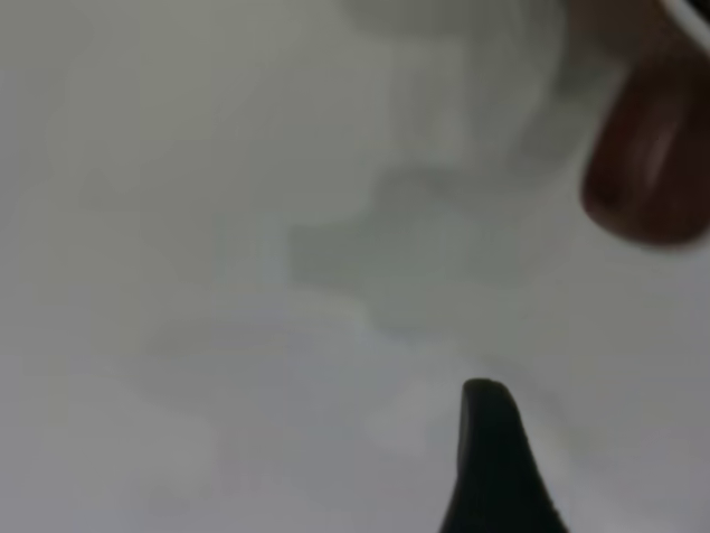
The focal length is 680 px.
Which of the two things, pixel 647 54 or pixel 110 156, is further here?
pixel 110 156

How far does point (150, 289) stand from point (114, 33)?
9.4 centimetres

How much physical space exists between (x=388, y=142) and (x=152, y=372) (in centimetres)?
13.7

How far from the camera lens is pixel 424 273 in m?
0.247

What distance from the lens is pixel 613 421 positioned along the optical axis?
0.254m

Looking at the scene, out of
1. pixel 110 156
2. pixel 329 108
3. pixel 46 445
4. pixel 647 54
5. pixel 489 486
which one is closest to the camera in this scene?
pixel 489 486

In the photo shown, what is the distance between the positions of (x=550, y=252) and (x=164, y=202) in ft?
0.459

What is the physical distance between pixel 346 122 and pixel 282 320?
0.081 m

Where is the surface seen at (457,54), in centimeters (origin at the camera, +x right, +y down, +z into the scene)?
(3.3, -6.7, 21.8)

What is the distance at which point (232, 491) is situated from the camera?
0.979ft

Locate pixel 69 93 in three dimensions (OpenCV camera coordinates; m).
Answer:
(-0.101, -0.061, 0.246)

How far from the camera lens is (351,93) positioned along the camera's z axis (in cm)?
22.8

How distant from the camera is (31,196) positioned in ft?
0.864

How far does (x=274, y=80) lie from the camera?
9.10 inches

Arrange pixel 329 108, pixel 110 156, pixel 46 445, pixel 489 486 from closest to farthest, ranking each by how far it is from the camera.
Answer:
pixel 489 486 < pixel 329 108 < pixel 110 156 < pixel 46 445

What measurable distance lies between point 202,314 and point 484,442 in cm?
18.6

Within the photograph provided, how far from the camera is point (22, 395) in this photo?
0.982 ft

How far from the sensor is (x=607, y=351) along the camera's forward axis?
0.804 ft

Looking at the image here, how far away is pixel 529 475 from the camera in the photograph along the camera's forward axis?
0.094 m

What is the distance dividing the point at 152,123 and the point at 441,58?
0.338 ft

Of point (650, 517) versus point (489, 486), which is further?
point (650, 517)

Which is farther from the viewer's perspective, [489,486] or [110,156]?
[110,156]

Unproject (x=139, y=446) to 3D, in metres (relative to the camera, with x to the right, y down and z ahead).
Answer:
(-0.093, 0.078, 0.298)
